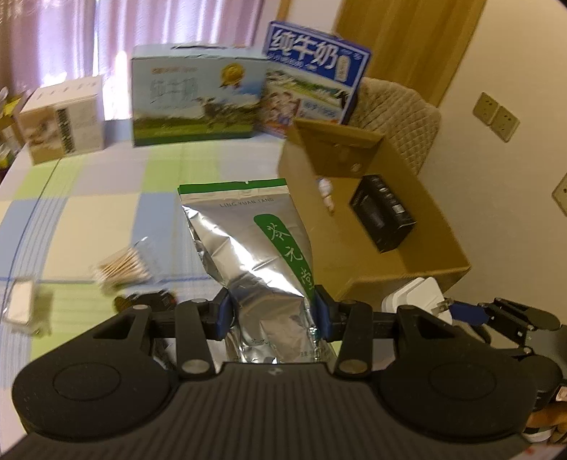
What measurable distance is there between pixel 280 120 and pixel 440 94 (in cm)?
62.5

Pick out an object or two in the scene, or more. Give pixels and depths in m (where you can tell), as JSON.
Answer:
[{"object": "white carton", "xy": [63, 118], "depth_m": 0.360}, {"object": "small white packet", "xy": [21, 298]}, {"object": "cardboard box", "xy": [367, 288], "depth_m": 0.277}, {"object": "checked tablecloth", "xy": [99, 207], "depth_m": 0.381}]

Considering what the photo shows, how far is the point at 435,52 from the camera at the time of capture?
612mm

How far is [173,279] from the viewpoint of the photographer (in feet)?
1.136

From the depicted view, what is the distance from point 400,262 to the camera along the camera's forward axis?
1.555 feet

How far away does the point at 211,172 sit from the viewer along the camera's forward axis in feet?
1.654

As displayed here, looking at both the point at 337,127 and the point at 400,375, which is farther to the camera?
the point at 337,127

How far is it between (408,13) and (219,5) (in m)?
0.947

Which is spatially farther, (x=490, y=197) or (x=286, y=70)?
(x=490, y=197)

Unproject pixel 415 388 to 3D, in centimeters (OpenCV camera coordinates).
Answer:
(3.1, 3.7, 4.9)

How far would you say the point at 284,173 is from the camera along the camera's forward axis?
0.499 meters

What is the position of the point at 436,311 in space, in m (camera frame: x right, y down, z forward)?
(0.135, 0.072, 0.202)

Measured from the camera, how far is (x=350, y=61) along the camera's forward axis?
18.59 inches

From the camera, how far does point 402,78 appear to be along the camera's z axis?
2.217 feet

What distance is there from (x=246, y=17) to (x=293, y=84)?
0.895 m

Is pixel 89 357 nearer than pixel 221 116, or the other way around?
pixel 89 357

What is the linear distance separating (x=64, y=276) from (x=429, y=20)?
1042mm

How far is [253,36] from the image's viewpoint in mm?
1122
